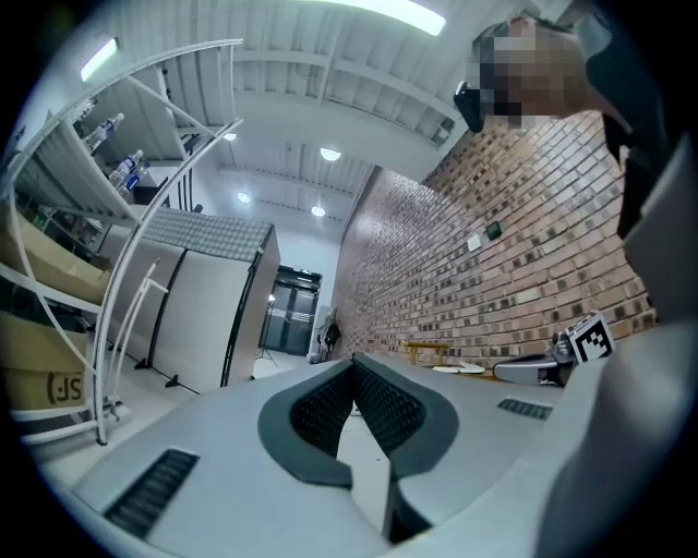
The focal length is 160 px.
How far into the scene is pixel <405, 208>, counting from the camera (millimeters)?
1987
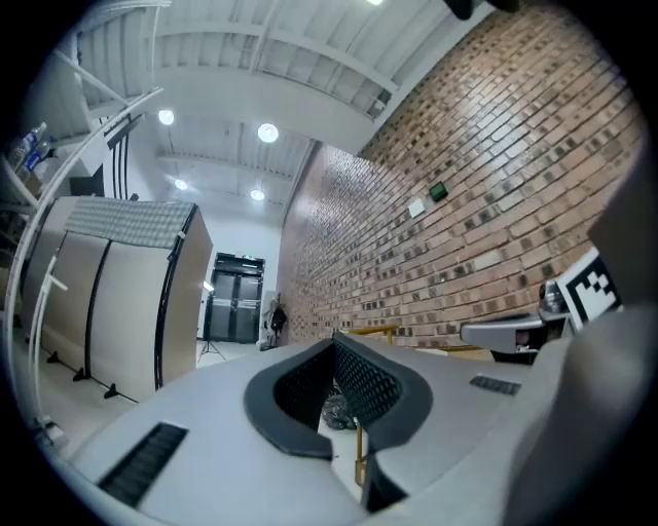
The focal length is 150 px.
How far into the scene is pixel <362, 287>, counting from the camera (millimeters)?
1182
